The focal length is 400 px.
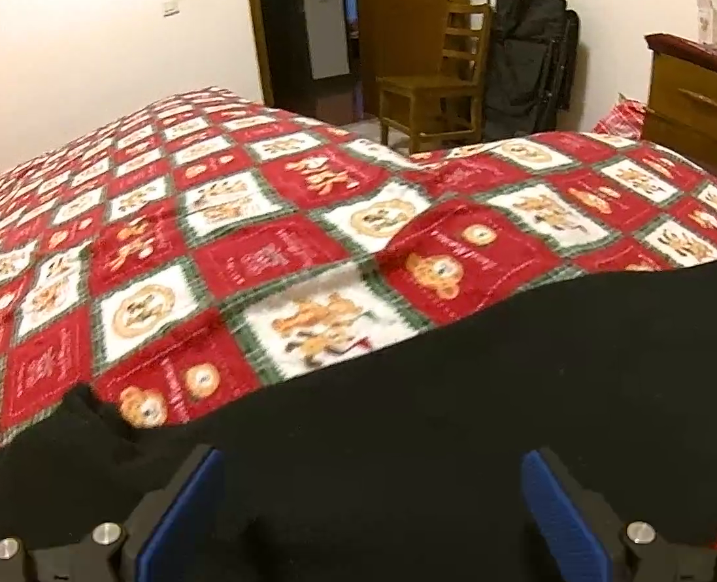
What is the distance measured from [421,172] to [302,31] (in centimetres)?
396.1

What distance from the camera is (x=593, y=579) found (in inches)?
2.07

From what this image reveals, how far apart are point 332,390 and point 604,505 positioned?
0.116 meters

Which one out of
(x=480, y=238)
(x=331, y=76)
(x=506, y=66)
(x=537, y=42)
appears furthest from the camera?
(x=331, y=76)

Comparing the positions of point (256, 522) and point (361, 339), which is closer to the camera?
point (256, 522)

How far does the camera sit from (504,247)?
0.779 ft

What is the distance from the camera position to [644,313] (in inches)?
6.68

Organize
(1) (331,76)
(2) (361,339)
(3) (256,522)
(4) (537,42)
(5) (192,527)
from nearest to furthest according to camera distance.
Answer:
(5) (192,527), (3) (256,522), (2) (361,339), (4) (537,42), (1) (331,76)

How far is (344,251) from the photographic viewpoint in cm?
27.6

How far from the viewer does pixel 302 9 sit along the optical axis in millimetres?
3235

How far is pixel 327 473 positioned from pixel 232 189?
1.096 ft

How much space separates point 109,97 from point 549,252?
2268mm

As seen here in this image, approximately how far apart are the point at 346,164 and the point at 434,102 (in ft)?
5.576

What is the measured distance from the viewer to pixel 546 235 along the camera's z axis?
24.5 cm

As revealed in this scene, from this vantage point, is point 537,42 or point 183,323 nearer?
point 183,323

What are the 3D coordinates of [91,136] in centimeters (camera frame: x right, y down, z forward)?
(-82.4, -50.8, 98.1)

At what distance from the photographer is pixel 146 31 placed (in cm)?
158.9

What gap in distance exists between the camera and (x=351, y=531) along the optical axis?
4.48 inches

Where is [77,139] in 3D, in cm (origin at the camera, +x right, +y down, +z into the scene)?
(-95.3, -55.2, 105.1)

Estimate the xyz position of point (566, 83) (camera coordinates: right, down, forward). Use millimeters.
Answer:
(852, -904, 1361)

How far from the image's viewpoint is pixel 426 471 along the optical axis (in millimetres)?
128

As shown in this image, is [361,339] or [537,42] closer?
[361,339]

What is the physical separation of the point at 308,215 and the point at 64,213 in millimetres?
398
